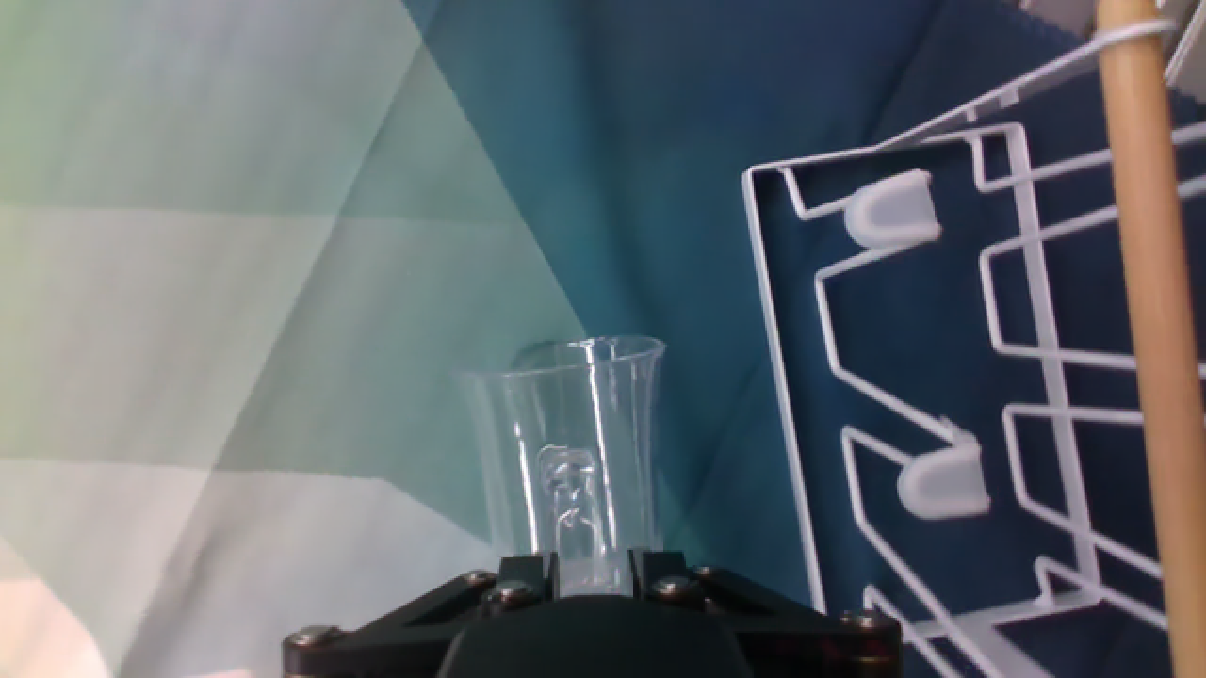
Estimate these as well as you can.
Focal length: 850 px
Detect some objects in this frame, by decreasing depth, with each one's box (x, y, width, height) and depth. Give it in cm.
- white wire dish rack: [742, 21, 432, 655]; 24.1 cm
- wooden stick: [1097, 0, 109, 678]; 21.7 cm

